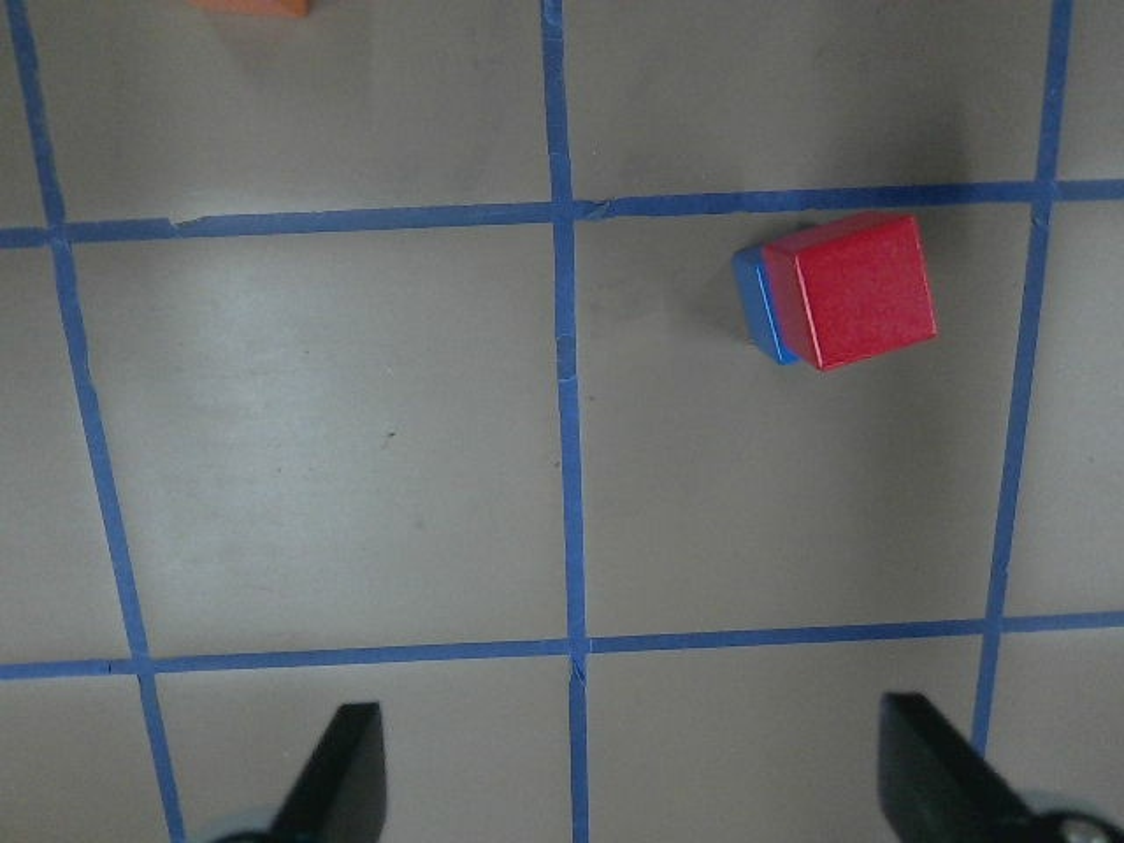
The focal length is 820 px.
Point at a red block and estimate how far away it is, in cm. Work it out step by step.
Position in the image: (849, 281)
Endpoints: (776, 310), (923, 268)
Size in the image = sqrt((923 - 776)^2 + (310 - 268)^2) = 153 px
Real size: about 6.0 cm
Depth = focal length * real size / size in the image = 820 * 6.0 / 153 = 32.2 cm
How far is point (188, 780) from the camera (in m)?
0.484
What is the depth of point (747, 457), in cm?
43.7
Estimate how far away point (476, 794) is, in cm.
49.2
